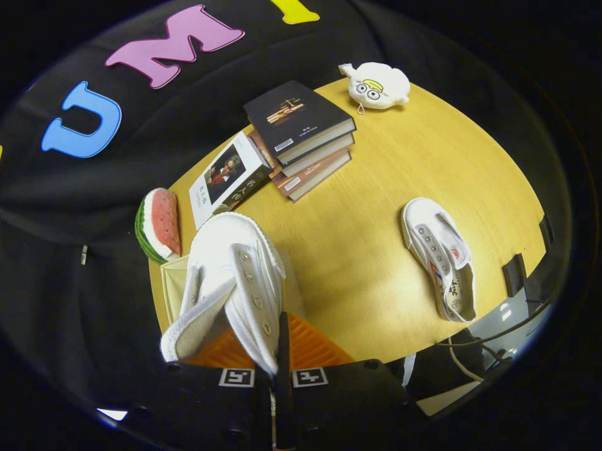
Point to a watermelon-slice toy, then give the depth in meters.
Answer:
[159, 224], 0.470 meters

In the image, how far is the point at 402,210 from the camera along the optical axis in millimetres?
320

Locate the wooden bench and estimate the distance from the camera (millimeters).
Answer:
(367, 250), 356 millimeters

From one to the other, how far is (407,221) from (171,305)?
426mm

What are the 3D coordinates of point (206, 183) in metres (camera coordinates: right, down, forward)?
(-0.245, -0.130, 0.493)

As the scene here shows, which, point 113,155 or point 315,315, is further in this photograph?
point 113,155

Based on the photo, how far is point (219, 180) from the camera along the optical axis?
464mm

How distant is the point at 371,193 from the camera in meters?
0.380

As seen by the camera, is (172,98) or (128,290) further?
(128,290)

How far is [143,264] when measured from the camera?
88.0cm

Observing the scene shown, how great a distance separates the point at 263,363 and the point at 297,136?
0.365m

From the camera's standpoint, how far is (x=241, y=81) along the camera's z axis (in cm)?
48.5

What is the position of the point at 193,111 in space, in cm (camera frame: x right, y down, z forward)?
(-33.5, -44.3, 50.9)

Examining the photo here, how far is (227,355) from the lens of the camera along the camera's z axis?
75mm

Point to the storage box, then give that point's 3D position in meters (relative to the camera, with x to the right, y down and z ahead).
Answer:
[174,287], at (-0.221, 0.126, 0.299)

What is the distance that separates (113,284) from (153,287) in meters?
0.417

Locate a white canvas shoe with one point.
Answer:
(233,285)

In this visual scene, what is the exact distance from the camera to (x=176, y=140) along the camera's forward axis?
0.574m

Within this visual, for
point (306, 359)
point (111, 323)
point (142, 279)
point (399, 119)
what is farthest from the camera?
point (142, 279)

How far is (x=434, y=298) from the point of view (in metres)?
0.276

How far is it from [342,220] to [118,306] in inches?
43.17
